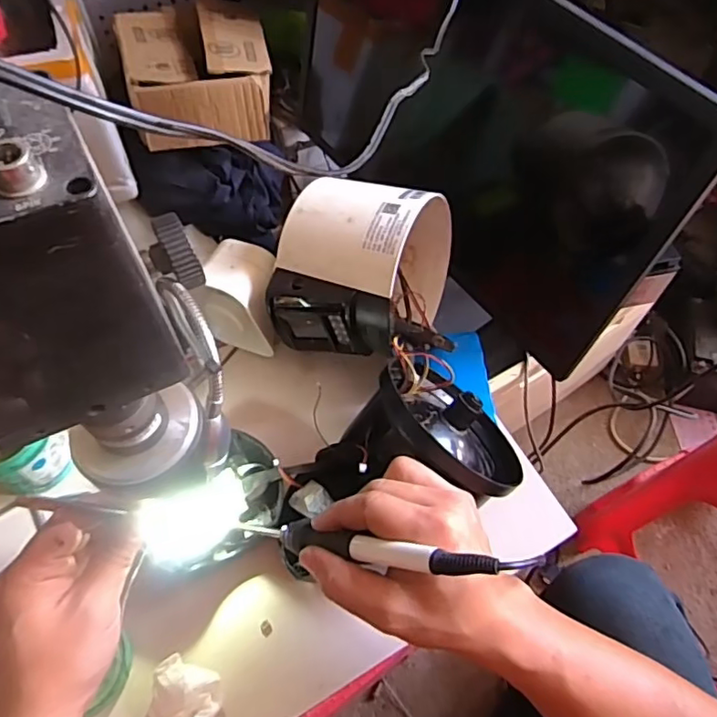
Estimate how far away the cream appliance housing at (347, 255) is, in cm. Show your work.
Endpoints: (274, 264), (449, 264)
True size ≈ 14.9 cm
Apparent size = 449 - 274 = 175 px
Focal length ≈ 570 px
Distance = focal length · true size / apparent size = 570 · 14.9 / 175 = 48.5 cm
